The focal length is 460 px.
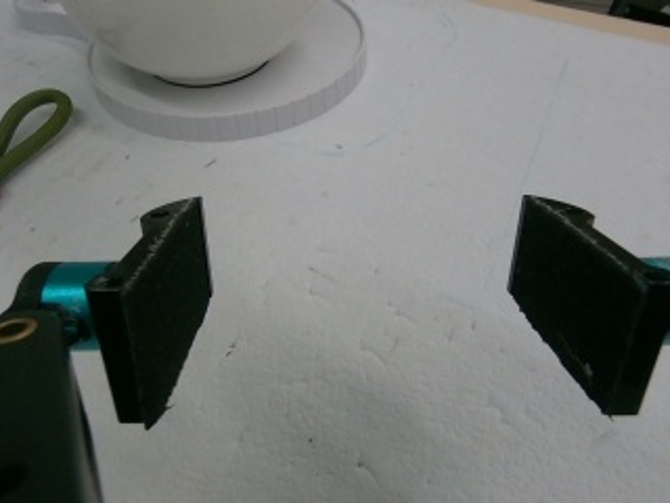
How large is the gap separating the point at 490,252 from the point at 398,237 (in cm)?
3.8

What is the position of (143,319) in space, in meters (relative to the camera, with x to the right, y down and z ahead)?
(-0.033, 0.012, 0.077)

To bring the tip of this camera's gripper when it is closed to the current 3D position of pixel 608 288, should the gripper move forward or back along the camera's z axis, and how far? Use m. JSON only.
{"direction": "back", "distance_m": 0.032}

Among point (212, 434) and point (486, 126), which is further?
point (486, 126)

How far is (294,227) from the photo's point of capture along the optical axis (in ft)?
0.641

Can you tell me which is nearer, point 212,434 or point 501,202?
point 212,434

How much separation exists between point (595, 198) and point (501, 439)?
12.5cm

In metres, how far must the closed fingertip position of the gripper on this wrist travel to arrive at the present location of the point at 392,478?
0.065

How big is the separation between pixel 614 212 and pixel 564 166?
0.033 meters

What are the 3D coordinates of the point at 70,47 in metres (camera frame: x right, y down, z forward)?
(-0.175, -0.135, 0.294)

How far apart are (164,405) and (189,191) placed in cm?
14.3

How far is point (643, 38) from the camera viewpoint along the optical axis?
1.006ft

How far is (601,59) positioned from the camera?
285 millimetres

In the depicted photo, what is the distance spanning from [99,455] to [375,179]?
0.154 m

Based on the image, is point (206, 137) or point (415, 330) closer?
point (415, 330)

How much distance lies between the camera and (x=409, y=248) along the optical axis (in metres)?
0.188

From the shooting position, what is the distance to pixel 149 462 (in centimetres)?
13.6

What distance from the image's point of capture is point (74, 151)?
0.747ft

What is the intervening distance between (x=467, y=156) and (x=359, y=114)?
63 mm

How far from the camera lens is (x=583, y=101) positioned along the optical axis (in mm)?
256

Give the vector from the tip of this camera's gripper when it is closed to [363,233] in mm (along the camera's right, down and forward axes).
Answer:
(6, -14, 81)

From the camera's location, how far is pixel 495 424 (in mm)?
144

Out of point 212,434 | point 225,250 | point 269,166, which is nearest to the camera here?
point 212,434

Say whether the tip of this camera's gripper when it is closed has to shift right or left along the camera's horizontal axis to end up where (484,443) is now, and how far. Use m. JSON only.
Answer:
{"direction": "right", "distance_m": 0.040}

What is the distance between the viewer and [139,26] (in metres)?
0.192

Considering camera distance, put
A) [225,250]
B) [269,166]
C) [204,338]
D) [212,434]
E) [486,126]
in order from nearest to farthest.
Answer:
[212,434] < [204,338] < [225,250] < [269,166] < [486,126]

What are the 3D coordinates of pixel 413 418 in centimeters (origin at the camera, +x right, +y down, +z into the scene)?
(2.5, 5.3, 14.5)
